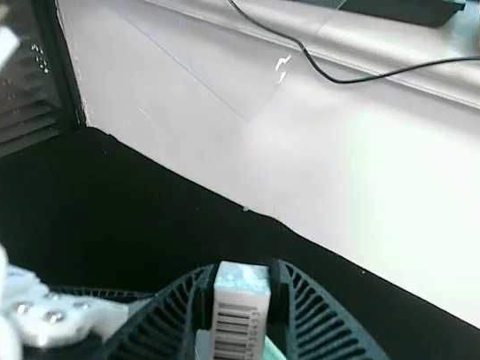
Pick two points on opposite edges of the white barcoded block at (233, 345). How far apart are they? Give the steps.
Physical size ≈ 1.6 cm
Opposite edges: (210, 343), (263, 348)
Size in pixels = √((263 − 210)² + (348 − 343)²) = 53 px
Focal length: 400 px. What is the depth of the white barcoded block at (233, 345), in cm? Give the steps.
Distance from the camera = focal length × physical size ÷ size in pixels = 400 × 1.6 ÷ 53 = 12.1 cm
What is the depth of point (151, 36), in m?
0.453
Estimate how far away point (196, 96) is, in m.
0.472
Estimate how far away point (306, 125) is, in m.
0.407
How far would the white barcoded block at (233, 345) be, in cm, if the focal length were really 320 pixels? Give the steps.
Distance from the camera = focal length × physical size ÷ size in pixels = 320 × 1.6 ÷ 53 = 9.7 cm
